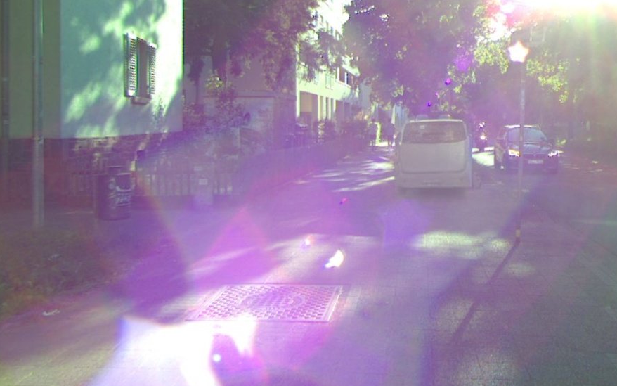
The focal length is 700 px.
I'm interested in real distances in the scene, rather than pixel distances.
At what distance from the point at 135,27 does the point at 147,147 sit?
292 cm

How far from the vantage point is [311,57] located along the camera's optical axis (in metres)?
37.5

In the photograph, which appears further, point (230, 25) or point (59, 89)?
point (230, 25)

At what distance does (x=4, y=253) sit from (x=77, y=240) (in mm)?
706

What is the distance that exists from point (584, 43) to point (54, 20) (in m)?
30.2

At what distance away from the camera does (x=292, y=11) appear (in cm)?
3150

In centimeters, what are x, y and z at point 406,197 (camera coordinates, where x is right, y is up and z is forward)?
(195, -7, 1361)

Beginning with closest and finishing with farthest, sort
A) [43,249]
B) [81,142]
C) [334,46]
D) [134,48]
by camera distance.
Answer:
[43,249]
[81,142]
[134,48]
[334,46]

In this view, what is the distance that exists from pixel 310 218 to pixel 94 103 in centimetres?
570

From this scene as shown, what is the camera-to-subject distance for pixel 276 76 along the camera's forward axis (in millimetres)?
37612

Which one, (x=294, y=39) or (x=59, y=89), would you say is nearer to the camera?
(x=59, y=89)

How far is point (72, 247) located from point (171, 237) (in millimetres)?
1400

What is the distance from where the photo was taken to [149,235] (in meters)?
8.73

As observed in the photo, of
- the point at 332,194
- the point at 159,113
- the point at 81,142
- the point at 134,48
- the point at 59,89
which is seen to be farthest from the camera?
the point at 159,113

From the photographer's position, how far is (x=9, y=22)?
12213 millimetres

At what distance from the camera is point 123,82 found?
15988 mm

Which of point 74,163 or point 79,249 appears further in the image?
point 74,163

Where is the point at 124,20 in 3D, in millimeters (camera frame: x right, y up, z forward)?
(-4044, 3705, 15932)

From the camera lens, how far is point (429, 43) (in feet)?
71.4

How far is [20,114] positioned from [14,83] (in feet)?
1.66

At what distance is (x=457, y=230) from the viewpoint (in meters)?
9.66

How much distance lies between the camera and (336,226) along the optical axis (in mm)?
9852

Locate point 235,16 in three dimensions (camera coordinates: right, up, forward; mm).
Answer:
(-3271, 7772, 32010)
